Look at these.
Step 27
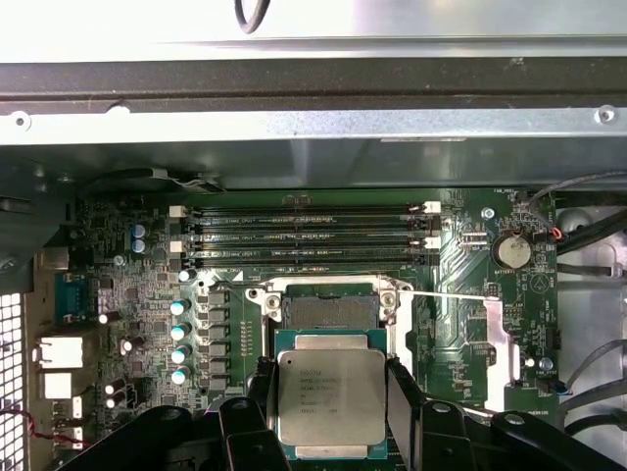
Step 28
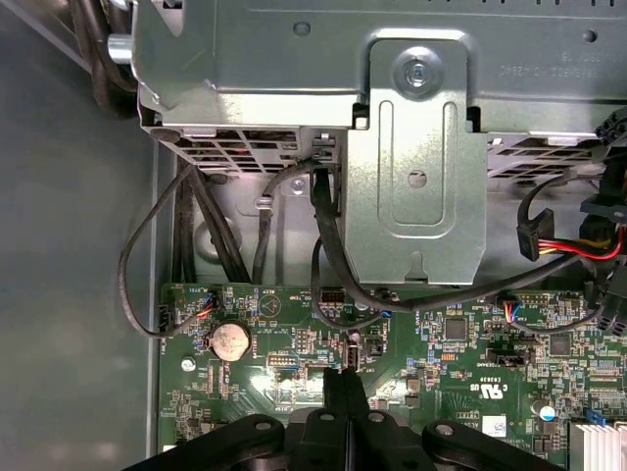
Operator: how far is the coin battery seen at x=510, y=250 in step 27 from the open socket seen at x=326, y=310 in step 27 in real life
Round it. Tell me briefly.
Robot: About 0.12 m apart.
